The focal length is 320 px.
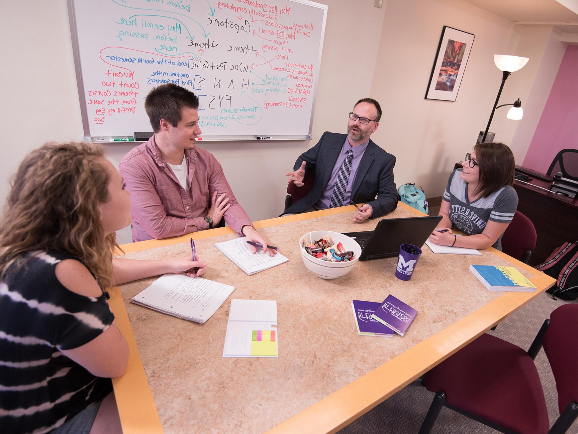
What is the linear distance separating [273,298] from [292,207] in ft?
4.06

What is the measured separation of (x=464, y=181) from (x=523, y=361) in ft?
3.25

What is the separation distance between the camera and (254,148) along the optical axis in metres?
2.64

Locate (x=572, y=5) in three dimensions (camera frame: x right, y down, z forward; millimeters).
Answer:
(2800, -2081, 3115)

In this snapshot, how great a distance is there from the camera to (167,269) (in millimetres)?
1136

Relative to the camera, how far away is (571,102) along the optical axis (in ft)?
13.9

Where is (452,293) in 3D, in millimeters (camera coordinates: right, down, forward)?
(645, 302, 1244)

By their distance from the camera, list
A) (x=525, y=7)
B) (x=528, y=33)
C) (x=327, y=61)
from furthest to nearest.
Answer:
1. (x=528, y=33)
2. (x=525, y=7)
3. (x=327, y=61)

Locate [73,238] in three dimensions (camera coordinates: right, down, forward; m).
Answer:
(-0.51, 0.05, 0.74)

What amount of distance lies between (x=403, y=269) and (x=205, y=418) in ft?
2.92

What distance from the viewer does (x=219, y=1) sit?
2.07 metres

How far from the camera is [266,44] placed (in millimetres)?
2340

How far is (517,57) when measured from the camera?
3131mm

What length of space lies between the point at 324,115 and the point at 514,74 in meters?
3.25

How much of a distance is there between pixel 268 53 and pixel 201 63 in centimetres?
53

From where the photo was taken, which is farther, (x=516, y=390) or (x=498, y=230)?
(x=498, y=230)

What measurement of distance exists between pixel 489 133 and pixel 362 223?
3.61 metres

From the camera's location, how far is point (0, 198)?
190cm

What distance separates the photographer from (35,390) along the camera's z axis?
74cm

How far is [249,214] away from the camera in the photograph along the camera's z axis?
2.92m

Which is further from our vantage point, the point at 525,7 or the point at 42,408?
the point at 525,7

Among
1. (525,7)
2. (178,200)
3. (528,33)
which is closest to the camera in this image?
(178,200)

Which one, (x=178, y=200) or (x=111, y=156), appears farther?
(x=111, y=156)
